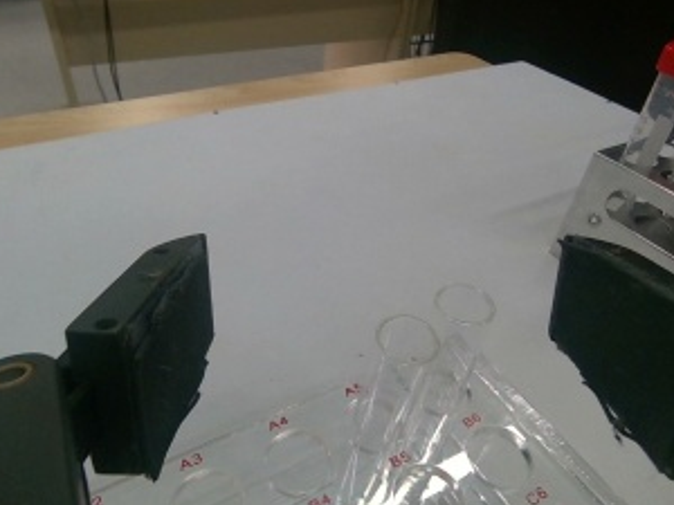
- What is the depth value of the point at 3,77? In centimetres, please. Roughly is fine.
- Approximately 215 centimetres.
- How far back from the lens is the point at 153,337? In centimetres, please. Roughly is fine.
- Maybe 7 centimetres.
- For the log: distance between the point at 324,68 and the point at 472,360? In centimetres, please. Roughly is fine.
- Just about 243 centimetres.
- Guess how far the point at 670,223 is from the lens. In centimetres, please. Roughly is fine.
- About 26 centimetres from the camera.
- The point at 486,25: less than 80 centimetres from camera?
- nope
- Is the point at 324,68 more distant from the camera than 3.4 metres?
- nope
